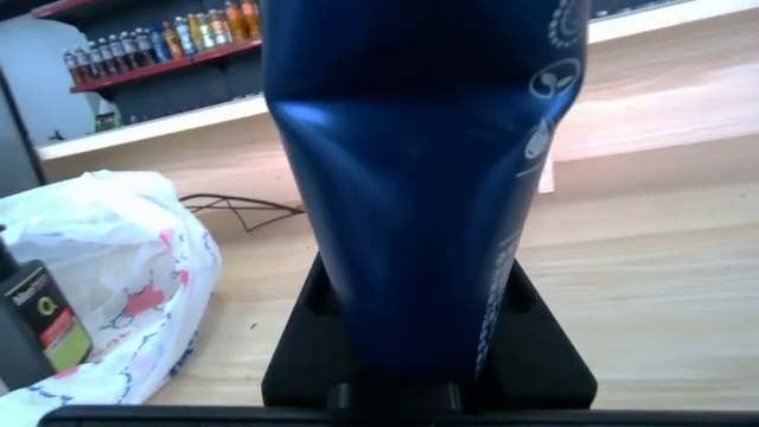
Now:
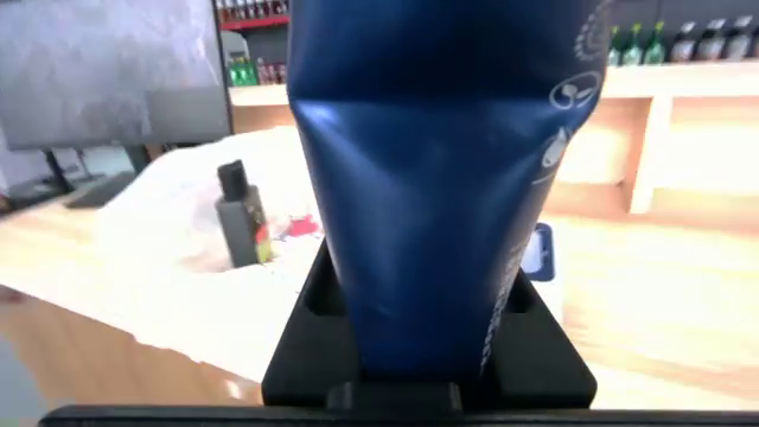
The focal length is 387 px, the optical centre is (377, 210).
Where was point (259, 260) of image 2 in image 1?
[57, 369]
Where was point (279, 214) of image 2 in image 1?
[111, 290]
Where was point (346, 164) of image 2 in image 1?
on the gripper
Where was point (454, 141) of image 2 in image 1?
on the gripper
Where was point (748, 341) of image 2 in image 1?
[716, 318]
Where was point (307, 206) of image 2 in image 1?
[149, 271]
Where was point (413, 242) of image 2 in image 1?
on the gripper
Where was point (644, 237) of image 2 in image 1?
[561, 218]
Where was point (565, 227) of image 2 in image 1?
hidden
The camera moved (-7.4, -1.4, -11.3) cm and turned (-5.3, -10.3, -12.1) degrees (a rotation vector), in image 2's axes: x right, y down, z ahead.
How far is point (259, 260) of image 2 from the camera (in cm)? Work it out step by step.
Match in image 1: (57, 369)
Lens distortion: small
Without the rotation = (57, 369) rotated by (5.3, 10.3, 12.1) degrees = (147, 259)
Parallax in x = 147 - 259 = -112 px
Pixels from centre = 147 - 377 = -230 px
Depth = (focal length * move right - pixels from centre * move ahead) / parallax = (387 * (-7.4) - (-230) * (-11.3)) / (-112) = (-2863.8 - 2599) / (-112) = -5462.8 / (-112) = 48.8 cm
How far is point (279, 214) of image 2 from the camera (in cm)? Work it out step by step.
Match in image 1: (111, 290)
Lens distortion: small
Without the rotation = (111, 290) rotated by (5.3, 10.3, 12.1) degrees = (198, 203)
Parallax in x = 198 - 279 = -81 px
Pixels from centre = 198 - 377 = -179 px
Depth = (focal length * move right - pixels from centre * move ahead) / parallax = (387 * (-7.4) - (-179) * (-11.3)) / (-81) = (-2863.8 - 2022.7) / (-81) = -4886.5 / (-81) = 60.3 cm
